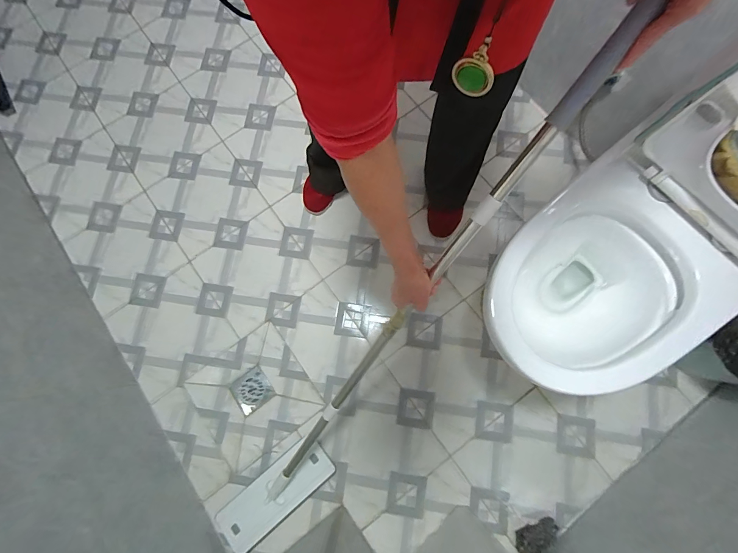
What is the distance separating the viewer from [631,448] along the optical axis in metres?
0.903

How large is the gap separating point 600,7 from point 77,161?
1.581 meters

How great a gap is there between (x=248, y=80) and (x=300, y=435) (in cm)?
119.1

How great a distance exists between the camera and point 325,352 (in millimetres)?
993

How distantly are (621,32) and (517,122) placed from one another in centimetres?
80.0

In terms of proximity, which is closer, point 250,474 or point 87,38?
point 250,474

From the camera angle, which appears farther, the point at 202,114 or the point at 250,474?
the point at 202,114

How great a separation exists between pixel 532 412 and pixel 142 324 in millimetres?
1133

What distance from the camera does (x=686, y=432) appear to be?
2.869 ft

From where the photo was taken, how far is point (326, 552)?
0.717 m

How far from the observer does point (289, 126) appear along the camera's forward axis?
1.145m

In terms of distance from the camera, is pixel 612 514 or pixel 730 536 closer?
pixel 730 536

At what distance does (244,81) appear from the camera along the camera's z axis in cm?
120.0

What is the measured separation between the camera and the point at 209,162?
44.88 inches

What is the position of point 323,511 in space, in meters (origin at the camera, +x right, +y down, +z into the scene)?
(-0.116, 0.599, 0.886)

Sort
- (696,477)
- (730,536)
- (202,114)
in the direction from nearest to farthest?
(730,536), (696,477), (202,114)

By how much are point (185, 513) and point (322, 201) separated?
887 mm

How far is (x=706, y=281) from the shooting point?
608 millimetres

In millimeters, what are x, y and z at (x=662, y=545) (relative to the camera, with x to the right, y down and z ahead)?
(614, 562, 726)

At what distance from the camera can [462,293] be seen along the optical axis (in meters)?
1.027

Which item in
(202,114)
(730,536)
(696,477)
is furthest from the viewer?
(202,114)

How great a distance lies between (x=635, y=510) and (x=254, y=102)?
5.242 ft

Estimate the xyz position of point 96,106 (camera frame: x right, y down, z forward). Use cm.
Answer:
(-96.6, -60.6, 119.6)
